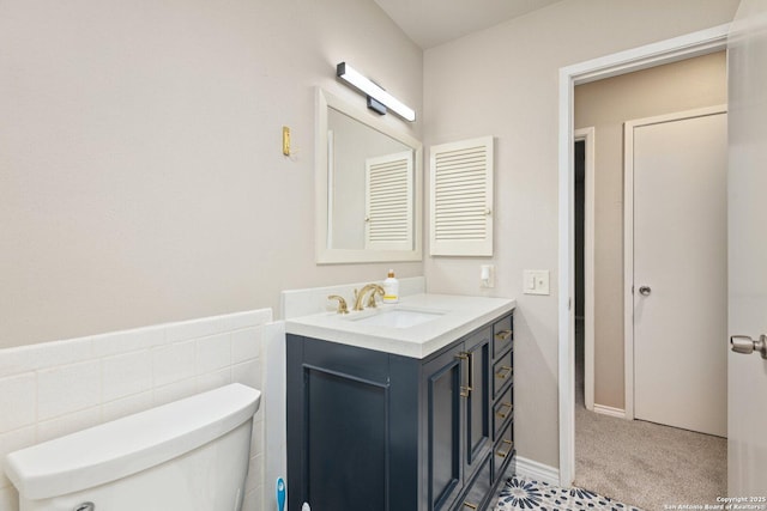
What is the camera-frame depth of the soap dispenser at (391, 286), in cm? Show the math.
Edge pixels: (391, 269), (391, 302)
Actual size across the line of sight ≈ 16.1 cm
Size in pixels = 302 − 269 = 33 px
Focal length ≈ 360 px
Distance from the camera = focal length × actual size / size in pixels = 360 × 16.1 / 33 = 175.6 cm
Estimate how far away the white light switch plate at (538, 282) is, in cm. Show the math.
Edge pixels: (522, 282), (549, 282)
Actual size across the line of sight ≈ 14.1 cm
Size in pixels = 549 − 522 = 27 px
Distance from the camera = focal length × actual size / size in pixels = 360 × 14.1 / 27 = 188.0 cm
